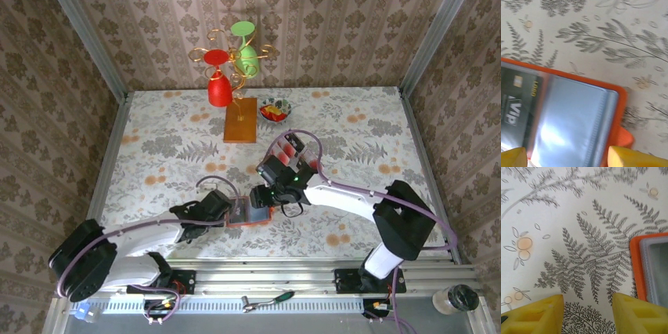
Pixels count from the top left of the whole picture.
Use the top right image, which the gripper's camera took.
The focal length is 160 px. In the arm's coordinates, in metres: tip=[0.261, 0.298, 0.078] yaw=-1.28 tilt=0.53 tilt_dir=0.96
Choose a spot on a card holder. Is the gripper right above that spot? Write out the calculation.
Card holder: pixel (624, 137)
Where the gripper would land: (584, 135)
Error right in the image: about 0.033 m
Error up in the image: about -0.002 m
Image right, in the arm's axes = (cos(yaw), sin(yaw)) = (cos(-1.28), sin(-1.28)) = (0.287, -0.958)
Image up, in the arm's axes = (-sin(yaw), cos(yaw)) = (0.958, 0.287)
Move = error right * image right + error up * image up = 0.033 * (0.287, -0.958) + (-0.002) * (0.958, 0.287) = (0.008, -0.032) m
Target = tip + move = (0.261, 0.298) + (0.008, -0.032) = (0.269, 0.266) m
Distance to move = sqrt(0.008^2 + (-0.032)^2) = 0.033 m
Lined up (within 0.02 m)? 0.033 >= 0.02, so no
